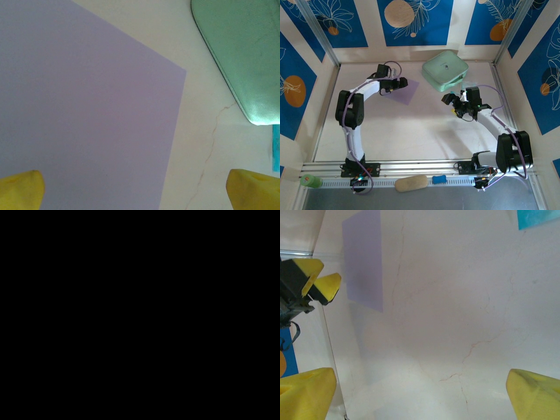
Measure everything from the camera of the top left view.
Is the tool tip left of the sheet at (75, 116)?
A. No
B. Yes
A
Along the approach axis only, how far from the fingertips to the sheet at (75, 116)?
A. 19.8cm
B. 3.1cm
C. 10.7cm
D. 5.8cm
D
